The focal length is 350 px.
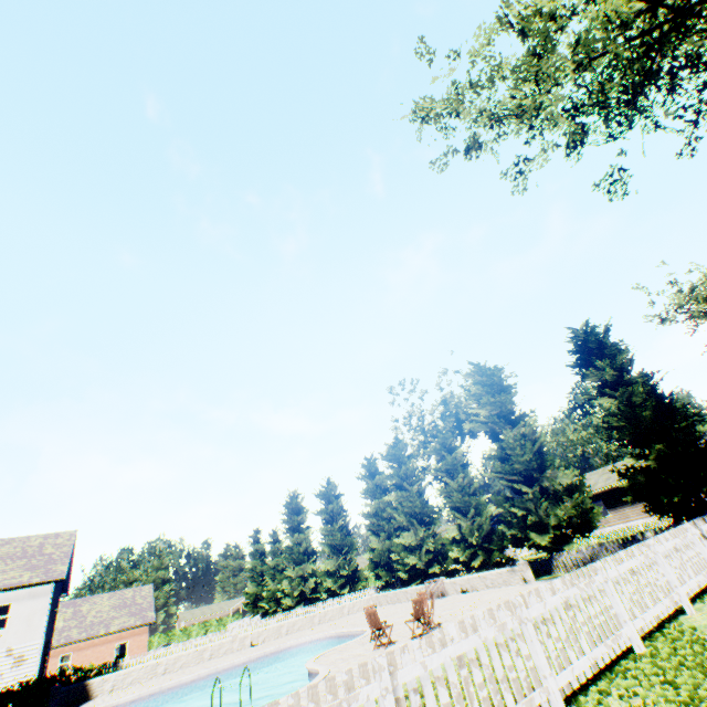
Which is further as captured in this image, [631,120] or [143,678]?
[143,678]

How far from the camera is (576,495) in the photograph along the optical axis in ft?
66.5

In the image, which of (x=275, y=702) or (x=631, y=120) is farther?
(x=631, y=120)

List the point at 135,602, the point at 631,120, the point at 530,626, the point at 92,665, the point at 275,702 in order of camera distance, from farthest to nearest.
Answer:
the point at 135,602, the point at 92,665, the point at 631,120, the point at 530,626, the point at 275,702

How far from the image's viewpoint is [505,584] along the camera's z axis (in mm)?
19422

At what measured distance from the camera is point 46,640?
26.1 m

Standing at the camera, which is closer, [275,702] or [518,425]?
[275,702]

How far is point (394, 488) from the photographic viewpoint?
30.0m

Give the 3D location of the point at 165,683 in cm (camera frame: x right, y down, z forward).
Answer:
(-915, 1602, 1717)

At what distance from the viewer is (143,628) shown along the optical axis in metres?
41.4

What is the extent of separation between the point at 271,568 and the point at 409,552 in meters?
28.0

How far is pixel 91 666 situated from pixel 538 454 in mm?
30625

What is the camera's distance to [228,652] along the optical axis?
22.2m

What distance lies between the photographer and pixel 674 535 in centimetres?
916

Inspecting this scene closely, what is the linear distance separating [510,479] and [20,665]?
34.3 metres

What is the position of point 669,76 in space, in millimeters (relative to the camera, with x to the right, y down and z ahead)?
(10674, -9333, 11922)

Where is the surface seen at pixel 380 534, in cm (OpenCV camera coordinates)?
(238, 1589, 3109)

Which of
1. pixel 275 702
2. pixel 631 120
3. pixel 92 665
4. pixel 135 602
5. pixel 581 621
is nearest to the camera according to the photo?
pixel 275 702

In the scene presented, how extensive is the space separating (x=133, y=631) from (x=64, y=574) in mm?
21477

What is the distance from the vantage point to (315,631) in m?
22.2

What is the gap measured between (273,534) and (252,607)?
10.9m

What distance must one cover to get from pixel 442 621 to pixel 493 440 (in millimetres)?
13785

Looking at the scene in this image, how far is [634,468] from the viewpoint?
61.9 ft
